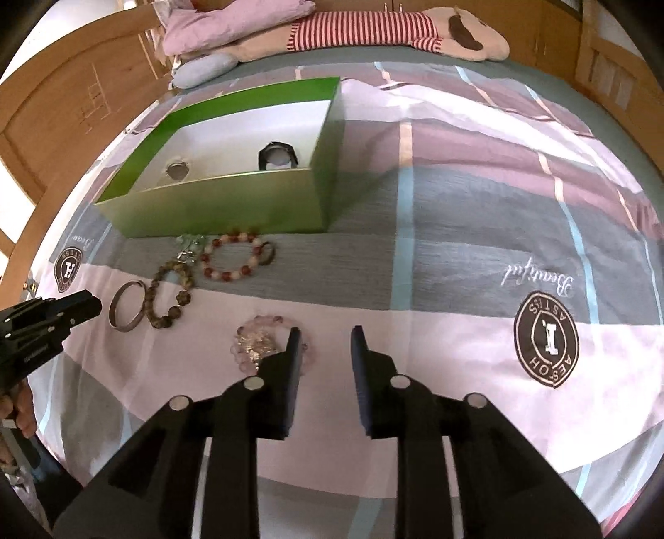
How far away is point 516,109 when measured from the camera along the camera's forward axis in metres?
0.32

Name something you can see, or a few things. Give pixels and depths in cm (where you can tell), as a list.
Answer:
- box (224,199): 18.7 cm
- pink crystal bracelet (259,341)

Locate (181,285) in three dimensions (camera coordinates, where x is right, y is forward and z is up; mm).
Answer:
(-137, 213, -14)

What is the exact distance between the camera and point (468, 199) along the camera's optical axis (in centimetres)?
21.6

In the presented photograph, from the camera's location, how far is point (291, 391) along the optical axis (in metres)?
0.08

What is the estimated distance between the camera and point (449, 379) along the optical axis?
0.14 metres

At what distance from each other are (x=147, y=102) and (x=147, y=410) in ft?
3.05

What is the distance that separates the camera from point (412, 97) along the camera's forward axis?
0.33 m

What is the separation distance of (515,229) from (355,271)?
16.1cm

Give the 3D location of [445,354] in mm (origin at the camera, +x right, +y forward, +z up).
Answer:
(80, 154, -57)

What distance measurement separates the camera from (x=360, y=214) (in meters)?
0.22

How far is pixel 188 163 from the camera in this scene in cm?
26.8

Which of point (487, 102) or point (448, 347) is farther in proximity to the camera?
point (487, 102)

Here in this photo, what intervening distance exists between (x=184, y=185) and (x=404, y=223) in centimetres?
18.6

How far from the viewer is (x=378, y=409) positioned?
7.0 cm

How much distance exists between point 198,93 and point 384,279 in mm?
775

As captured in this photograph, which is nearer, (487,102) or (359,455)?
(359,455)

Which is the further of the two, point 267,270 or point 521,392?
point 267,270
